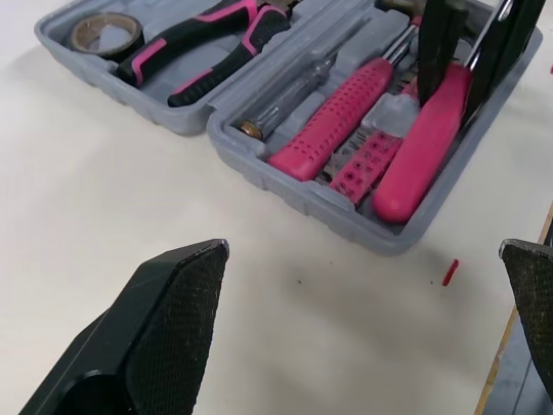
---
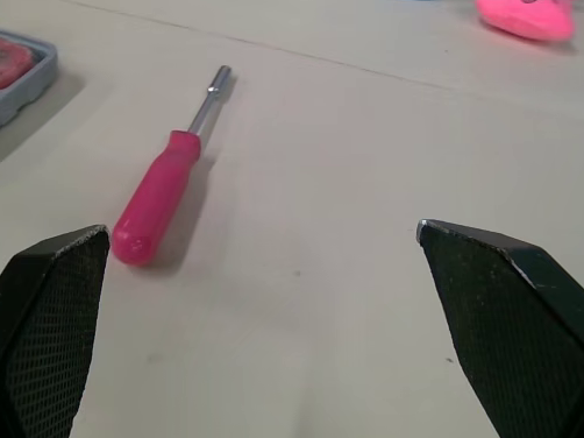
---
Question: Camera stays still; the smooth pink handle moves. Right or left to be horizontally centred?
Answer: right

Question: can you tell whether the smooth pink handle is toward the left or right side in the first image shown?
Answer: right

